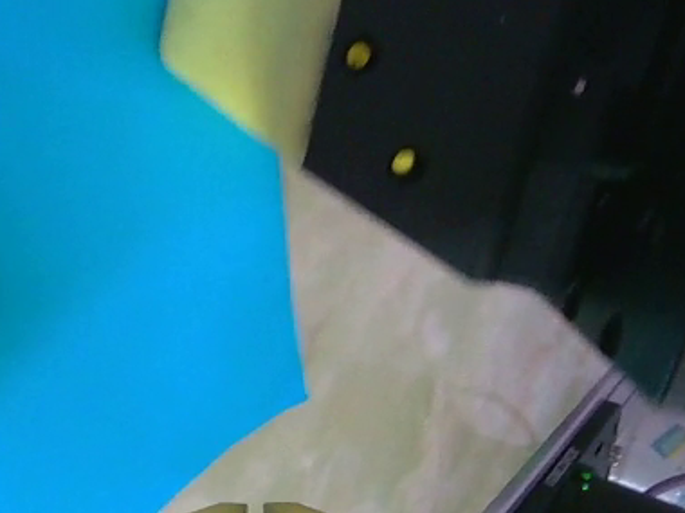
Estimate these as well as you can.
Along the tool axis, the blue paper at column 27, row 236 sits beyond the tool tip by 3.5 centimeters.
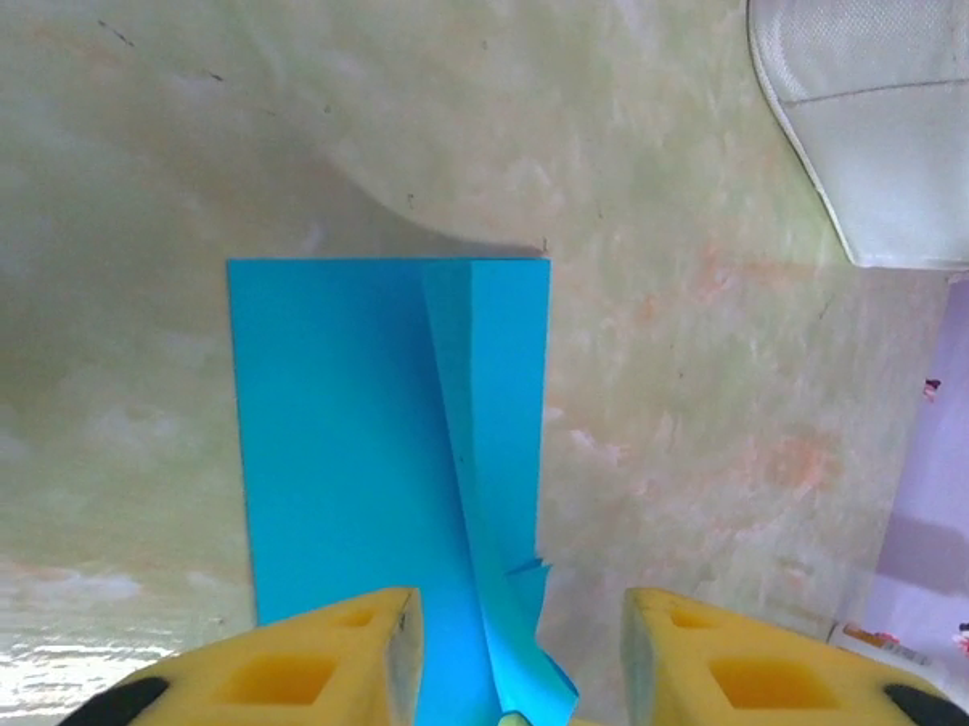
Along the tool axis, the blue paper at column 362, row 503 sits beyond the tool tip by 5.7 centimeters.
